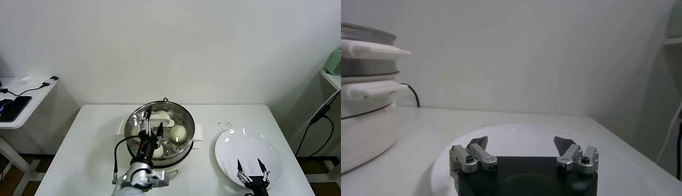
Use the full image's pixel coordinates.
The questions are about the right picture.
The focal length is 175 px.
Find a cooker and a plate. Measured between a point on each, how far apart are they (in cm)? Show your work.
Cooker: at (362, 122), depth ≈ 27.6 cm
Plate: at (516, 133), depth ≈ 42.3 cm
Offset in the image plane ≈ 25.3 cm
Depth offset = 42.3 - 27.6 = 14.7 cm
Straight-line distance = √(offset in the image plane² + depth offset²) = √(25.3² + 14.7²) = 29.3 cm
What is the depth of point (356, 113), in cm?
26.5
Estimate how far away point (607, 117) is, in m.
0.651
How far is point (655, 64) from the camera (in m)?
0.606
